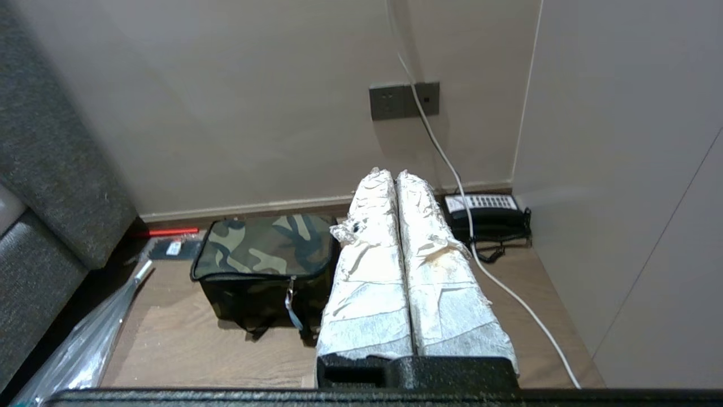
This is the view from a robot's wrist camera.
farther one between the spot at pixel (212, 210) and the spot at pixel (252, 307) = the spot at pixel (212, 210)
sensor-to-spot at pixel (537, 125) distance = 35 inches
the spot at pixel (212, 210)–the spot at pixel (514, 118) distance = 36 inches
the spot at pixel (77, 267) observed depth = 35 inches
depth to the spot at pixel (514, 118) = 38 inches
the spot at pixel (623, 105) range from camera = 23 inches
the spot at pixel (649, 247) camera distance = 22 inches
